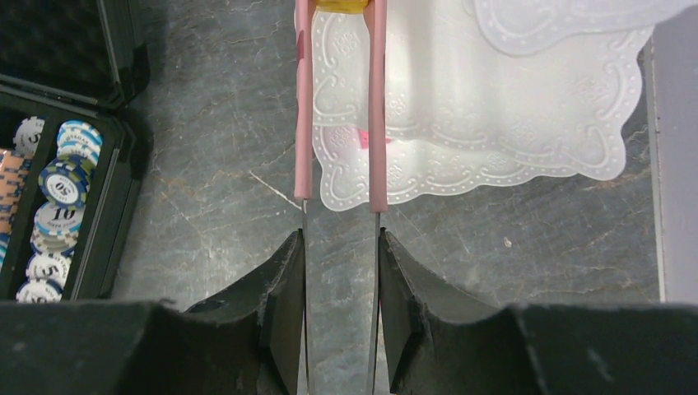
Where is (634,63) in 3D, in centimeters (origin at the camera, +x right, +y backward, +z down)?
(16.8, -20.7, -7.9)

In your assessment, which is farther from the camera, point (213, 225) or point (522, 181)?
point (213, 225)

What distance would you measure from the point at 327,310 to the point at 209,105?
0.23 m

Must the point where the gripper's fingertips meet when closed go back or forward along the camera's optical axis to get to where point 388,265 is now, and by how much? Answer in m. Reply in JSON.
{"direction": "back", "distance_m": 0.037}

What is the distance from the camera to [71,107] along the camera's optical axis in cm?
29.8

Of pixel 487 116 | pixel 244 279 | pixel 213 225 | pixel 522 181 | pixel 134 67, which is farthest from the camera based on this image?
pixel 213 225

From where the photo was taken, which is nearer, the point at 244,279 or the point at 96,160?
the point at 244,279

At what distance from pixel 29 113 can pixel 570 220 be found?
1.695 feet

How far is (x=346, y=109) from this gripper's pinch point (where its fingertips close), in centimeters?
9.6

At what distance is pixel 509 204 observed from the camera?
35.1 cm

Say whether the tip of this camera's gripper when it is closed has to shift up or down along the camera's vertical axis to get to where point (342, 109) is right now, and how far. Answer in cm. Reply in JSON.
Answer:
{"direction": "up", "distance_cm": 7.1}

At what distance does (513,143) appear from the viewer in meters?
0.21

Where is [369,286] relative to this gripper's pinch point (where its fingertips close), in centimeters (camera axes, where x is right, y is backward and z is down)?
(2.3, -20.0, 7.0)

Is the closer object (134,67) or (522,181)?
(134,67)

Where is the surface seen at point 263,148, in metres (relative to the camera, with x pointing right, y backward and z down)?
(-0.082, -0.351, -0.050)

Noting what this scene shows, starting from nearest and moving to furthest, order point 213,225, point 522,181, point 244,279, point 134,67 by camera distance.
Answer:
point 244,279 → point 134,67 → point 522,181 → point 213,225

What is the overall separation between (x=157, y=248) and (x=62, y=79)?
16.8 cm

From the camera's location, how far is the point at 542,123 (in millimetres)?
211

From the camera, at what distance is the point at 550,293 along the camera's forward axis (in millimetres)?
350

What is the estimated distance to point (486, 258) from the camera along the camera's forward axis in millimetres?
350

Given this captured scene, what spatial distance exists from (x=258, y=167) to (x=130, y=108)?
0.463 feet

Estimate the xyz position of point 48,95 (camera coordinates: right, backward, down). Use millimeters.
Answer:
(-252, -297, -87)

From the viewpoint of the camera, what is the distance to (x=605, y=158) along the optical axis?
0.680ft

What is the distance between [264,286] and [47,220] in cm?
31.3

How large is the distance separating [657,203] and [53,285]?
22.43 inches

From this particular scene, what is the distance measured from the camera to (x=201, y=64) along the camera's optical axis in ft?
1.15

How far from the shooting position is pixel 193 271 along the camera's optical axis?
34.9cm
